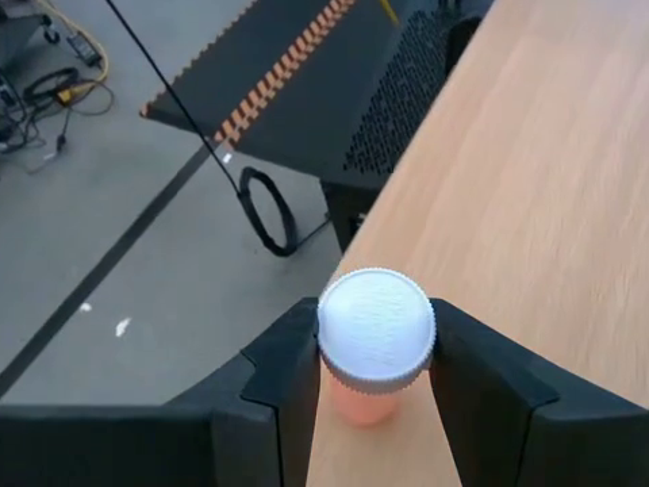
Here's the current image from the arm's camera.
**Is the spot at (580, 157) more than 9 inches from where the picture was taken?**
No.

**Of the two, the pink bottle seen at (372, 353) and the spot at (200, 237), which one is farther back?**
The spot at (200, 237).

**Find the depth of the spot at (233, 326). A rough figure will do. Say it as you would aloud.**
Fifty-one inches.

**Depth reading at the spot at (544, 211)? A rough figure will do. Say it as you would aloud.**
Seven inches.

